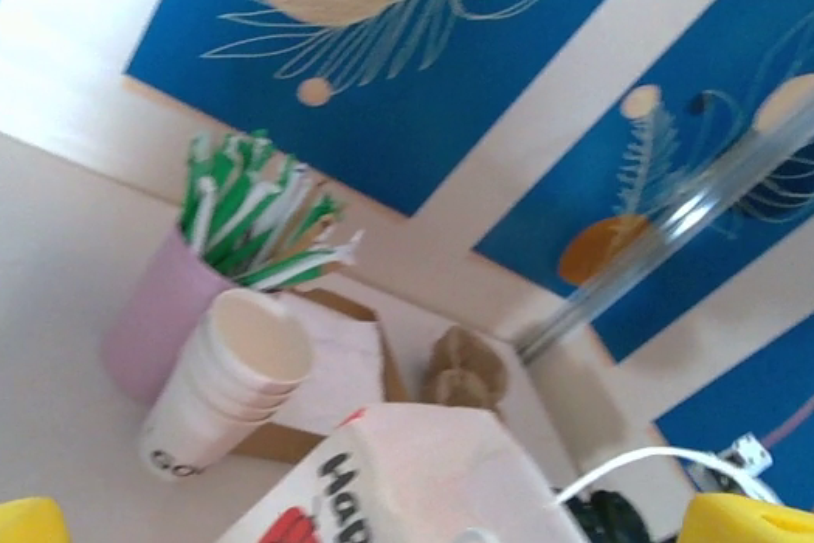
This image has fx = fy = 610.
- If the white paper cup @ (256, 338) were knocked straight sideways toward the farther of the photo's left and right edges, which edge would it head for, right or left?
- right
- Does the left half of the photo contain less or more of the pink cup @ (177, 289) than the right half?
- more
